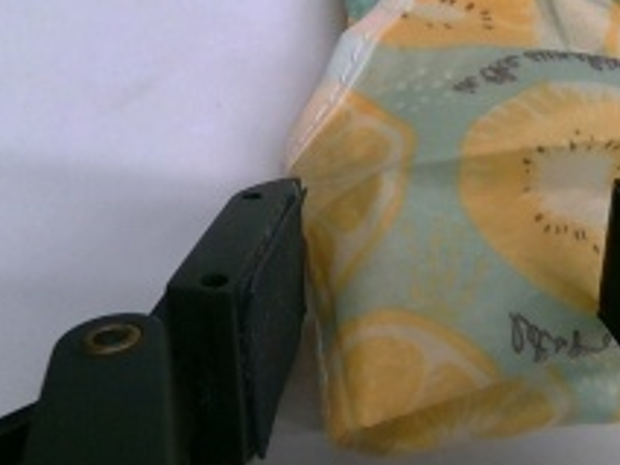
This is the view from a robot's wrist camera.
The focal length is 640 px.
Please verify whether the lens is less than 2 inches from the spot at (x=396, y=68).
no

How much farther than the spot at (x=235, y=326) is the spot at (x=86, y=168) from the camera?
2.1 inches

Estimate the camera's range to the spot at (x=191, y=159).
5.3 inches

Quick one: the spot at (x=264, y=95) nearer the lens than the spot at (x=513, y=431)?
no

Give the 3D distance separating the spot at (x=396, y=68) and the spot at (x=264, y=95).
1.6 inches

